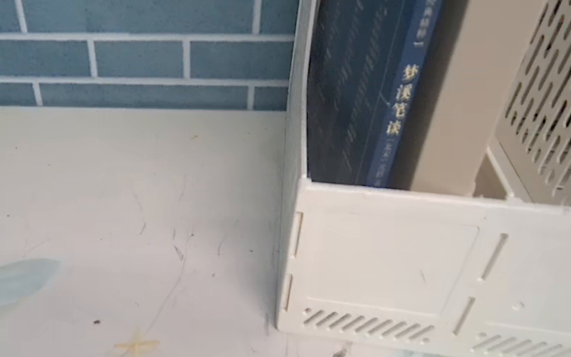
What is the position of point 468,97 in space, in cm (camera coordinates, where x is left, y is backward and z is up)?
(-6.2, -19.2, 2.6)

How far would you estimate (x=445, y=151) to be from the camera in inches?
8.02

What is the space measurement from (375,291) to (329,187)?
6.0 centimetres

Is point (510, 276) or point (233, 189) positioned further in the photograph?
point (233, 189)

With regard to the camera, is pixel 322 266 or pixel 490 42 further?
pixel 322 266

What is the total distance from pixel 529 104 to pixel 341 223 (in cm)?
23.1

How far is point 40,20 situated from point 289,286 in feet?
1.163

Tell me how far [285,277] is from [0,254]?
0.189 m

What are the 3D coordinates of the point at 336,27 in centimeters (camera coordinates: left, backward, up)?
(-2.3, -26.4, 7.2)

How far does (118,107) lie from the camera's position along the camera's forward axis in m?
0.431

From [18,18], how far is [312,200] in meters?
0.371

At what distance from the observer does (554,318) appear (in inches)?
9.46

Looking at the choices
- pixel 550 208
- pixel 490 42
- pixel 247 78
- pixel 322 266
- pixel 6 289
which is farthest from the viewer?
pixel 247 78

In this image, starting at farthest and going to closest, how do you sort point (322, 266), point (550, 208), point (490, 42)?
point (322, 266) > point (550, 208) > point (490, 42)

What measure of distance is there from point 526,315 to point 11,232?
11.66 inches

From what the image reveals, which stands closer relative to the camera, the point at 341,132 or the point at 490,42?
the point at 490,42

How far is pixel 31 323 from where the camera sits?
0.242m

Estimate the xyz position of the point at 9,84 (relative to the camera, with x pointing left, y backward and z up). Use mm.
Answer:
(288, -454, 92)

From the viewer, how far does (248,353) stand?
246mm

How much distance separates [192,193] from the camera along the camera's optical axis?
0.344 meters

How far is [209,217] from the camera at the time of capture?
326mm

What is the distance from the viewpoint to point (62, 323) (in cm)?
24.5

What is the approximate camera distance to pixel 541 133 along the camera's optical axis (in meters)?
0.369
